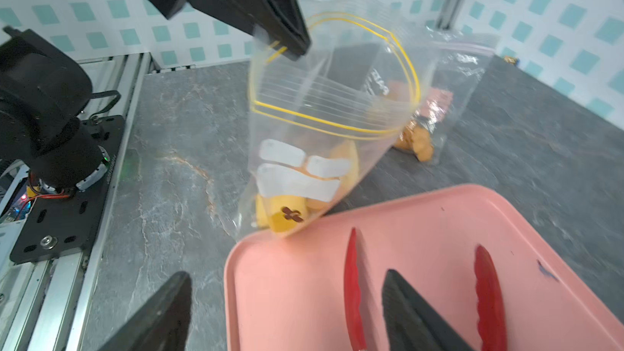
1. To center the gripper on the tray located at [421, 234], go left or right? Tell me briefly.
Right, as far as I can tell.
2. The tray located at [421, 234]: how far in front of the fingers, along the direction the hand points? Tell me briefly.
Roughly 5.4 in.
